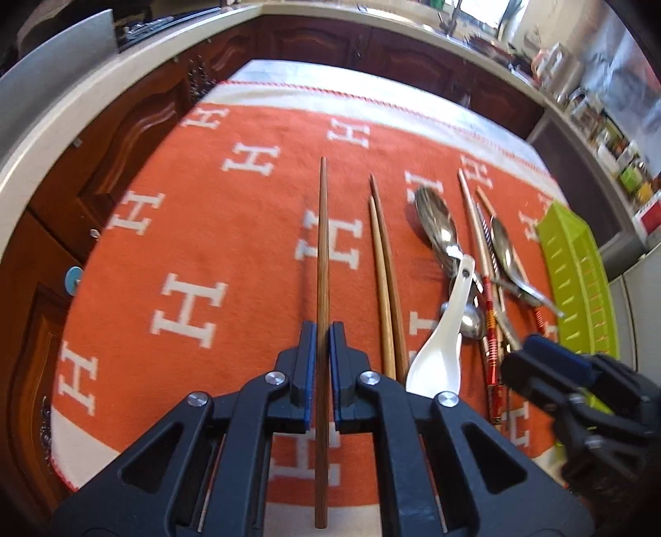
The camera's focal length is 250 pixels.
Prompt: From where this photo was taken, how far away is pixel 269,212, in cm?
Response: From the lens, pixel 269,212 is about 19.5 centimeters away.

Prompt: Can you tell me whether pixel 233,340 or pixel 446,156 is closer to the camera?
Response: Of pixel 233,340 and pixel 446,156, nearest the camera position is pixel 233,340.

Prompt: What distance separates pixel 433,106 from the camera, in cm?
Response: From where the picture was taken, pixel 433,106 is about 36.4 centimeters away.

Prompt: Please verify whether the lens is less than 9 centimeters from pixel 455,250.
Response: No

